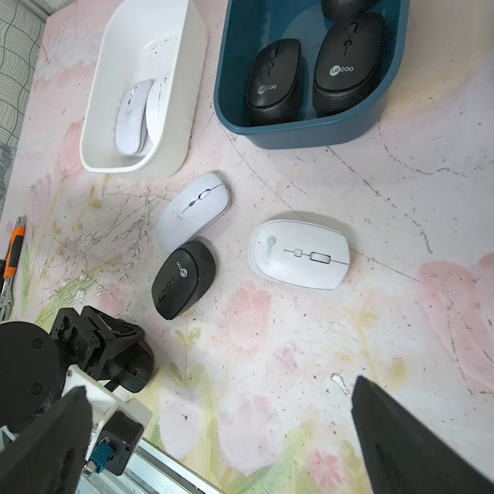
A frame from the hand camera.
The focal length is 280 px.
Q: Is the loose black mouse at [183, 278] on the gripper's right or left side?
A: left
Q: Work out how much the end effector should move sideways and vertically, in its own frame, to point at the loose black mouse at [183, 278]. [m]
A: left: 0.042 and down: 0.085
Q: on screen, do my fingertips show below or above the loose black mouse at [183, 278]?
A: below
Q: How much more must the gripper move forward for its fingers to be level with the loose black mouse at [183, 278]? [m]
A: 0.200
